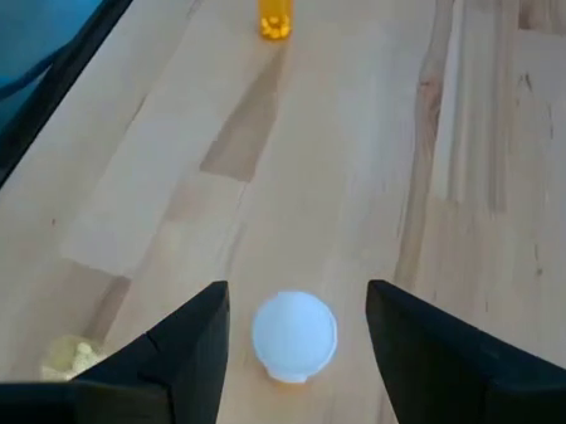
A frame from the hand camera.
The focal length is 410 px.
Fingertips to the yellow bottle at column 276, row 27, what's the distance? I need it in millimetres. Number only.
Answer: 220
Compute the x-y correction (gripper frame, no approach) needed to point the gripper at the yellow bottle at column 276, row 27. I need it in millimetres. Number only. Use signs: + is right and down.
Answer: (-4, -85)
